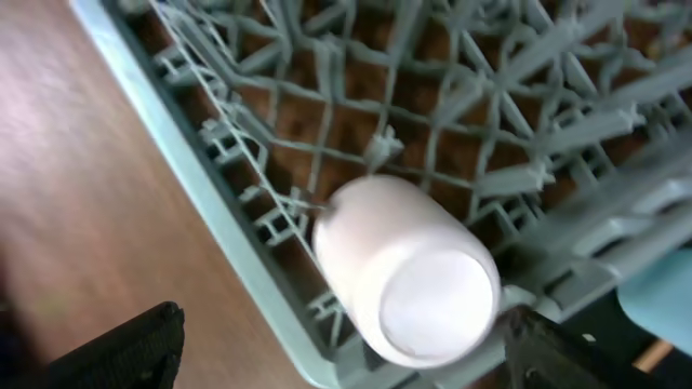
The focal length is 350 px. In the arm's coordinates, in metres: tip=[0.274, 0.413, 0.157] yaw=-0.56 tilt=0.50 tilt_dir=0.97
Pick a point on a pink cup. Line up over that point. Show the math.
Pink cup: pixel (406, 282)
Going straight down, the gripper lands at: (338, 257)
Error right in the picture ≈ 0.025 m
Error up in the picture ≈ 0.004 m
Picture right, in the arm's axes = (cos(yaw), sin(yaw)) = (cos(-0.56), sin(-0.56)) = (0.847, -0.531)
Picture up, in the arm's axes = (-sin(yaw), cos(yaw)) = (0.531, 0.847)
Move = error right × picture right + error up × picture up = 0.025 × (0.847, -0.531) + 0.004 × (0.531, 0.847) = (0.023, -0.010) m
Goal = tip + move = (0.274, 0.413) + (0.023, -0.010) = (0.297, 0.403) m
Distance to move = √(0.023² + (-0.010)²) = 0.025 m
Lined up before moving (within 0.02 m)? 0.025 ≥ 0.02, so no
